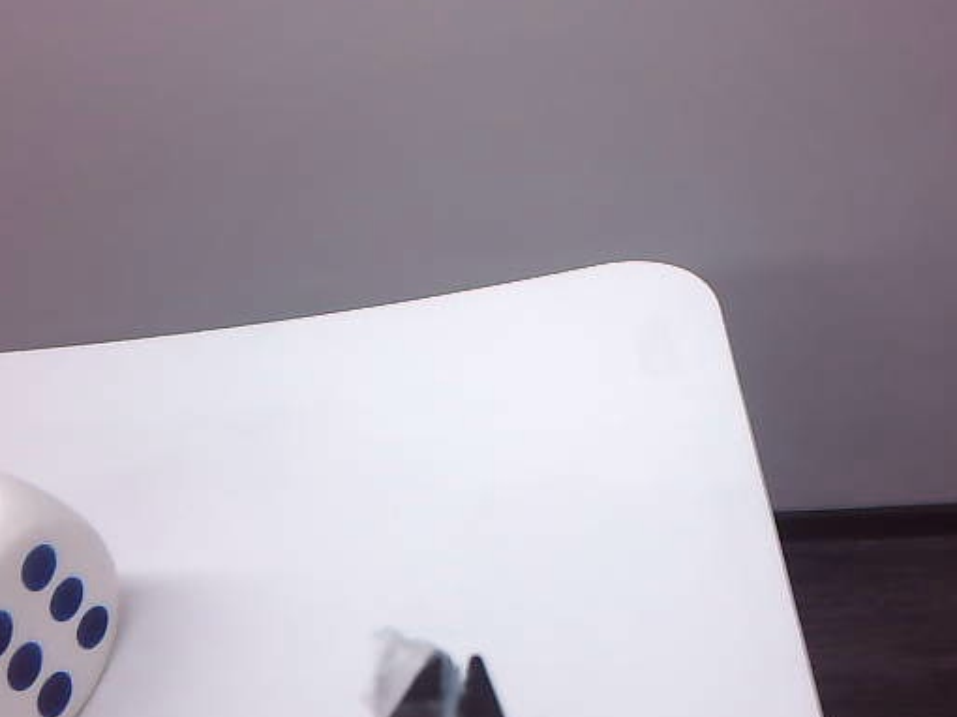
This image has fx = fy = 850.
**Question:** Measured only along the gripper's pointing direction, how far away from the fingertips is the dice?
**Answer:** Roughly 13.4 cm.

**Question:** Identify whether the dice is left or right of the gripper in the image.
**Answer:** Should be left.

